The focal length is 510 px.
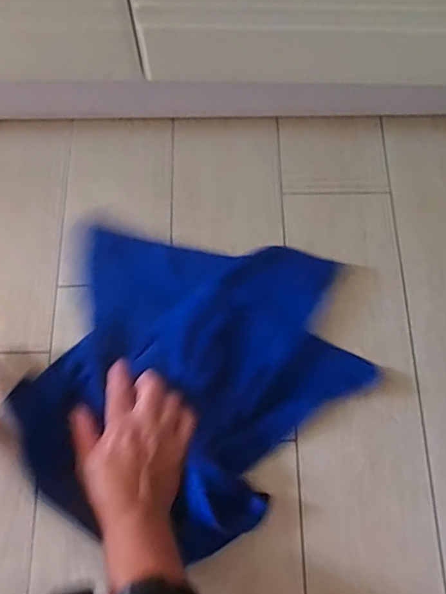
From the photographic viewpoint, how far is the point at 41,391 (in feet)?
1.562

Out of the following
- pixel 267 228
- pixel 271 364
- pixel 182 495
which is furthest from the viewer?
pixel 267 228

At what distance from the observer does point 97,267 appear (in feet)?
1.735

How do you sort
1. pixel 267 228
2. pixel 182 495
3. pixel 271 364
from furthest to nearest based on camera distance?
pixel 267 228 → pixel 271 364 → pixel 182 495

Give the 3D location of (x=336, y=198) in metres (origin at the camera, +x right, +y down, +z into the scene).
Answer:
(0.126, -0.110, 0.560)

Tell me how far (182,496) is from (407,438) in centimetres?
21.6

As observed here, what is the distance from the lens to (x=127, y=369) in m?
0.481

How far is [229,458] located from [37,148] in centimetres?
40.1

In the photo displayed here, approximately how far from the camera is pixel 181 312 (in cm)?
50.2

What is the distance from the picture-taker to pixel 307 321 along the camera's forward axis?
1.680ft

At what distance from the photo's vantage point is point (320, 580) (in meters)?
0.448

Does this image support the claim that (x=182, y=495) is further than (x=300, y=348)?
No

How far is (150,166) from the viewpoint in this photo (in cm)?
56.8

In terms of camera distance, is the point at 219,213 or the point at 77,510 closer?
the point at 77,510

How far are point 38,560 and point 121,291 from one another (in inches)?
9.89

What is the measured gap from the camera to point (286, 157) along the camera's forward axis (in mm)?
573

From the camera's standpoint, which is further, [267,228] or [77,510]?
[267,228]

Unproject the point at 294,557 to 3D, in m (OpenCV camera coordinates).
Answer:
(0.063, 0.230, 0.456)

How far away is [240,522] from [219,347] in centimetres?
15.3

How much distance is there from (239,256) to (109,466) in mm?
238

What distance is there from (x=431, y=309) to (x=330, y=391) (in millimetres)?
138

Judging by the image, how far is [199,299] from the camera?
0.505 meters

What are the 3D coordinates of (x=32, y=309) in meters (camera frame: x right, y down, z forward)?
(-0.191, 0.012, 0.514)
